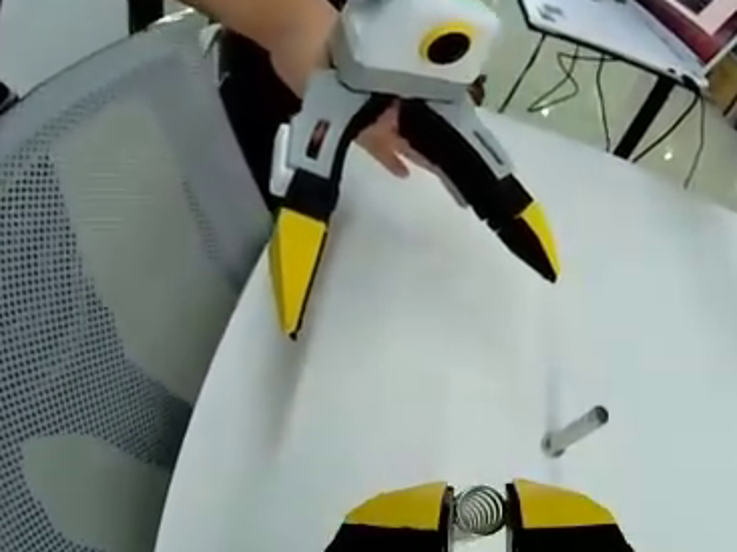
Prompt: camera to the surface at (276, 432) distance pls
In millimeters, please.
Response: 230 millimeters

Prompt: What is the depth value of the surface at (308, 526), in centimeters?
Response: 20 centimeters

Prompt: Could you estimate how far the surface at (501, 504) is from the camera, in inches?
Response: 4 inches

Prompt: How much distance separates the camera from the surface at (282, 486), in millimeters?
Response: 210 millimeters

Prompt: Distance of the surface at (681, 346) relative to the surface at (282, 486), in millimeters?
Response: 343 millimeters

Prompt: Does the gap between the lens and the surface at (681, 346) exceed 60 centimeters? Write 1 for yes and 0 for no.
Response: 0

